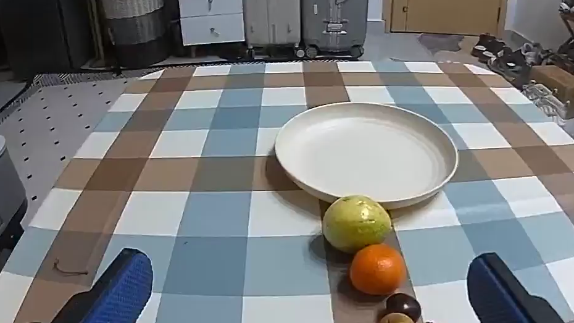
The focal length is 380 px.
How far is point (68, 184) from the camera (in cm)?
37.7
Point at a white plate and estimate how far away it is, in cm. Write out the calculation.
Position in the image: (386, 153)
Opposite edges: (275, 142), (456, 165)
Apparent size = √((456 - 275)² + (165 - 142)²) = 182 px
Physical size ≈ 19.7 cm
Distance from the camera = focal length × physical size / apparent size = 380 × 19.7 / 182 = 41.1 cm
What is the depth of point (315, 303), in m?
0.266
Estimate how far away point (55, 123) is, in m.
1.432
